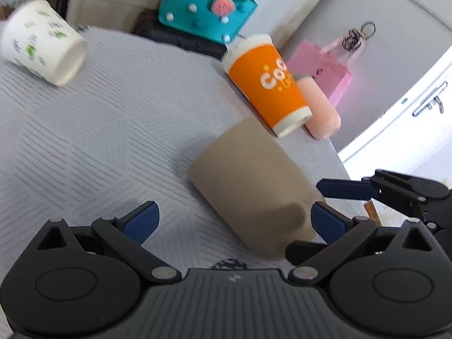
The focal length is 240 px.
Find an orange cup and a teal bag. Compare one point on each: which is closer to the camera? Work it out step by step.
Orange cup: at (254, 63), depth ~ 30.8 cm
Teal bag: at (202, 4), depth ~ 65.5 cm
Comparison: 30.8 < 65.5
Answer: orange cup
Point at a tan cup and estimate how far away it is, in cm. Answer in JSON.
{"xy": [245, 175], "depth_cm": 16.2}
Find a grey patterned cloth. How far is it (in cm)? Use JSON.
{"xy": [113, 141], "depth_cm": 18.9}
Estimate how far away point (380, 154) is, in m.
0.948
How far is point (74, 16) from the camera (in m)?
0.641
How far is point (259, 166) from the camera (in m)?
0.163
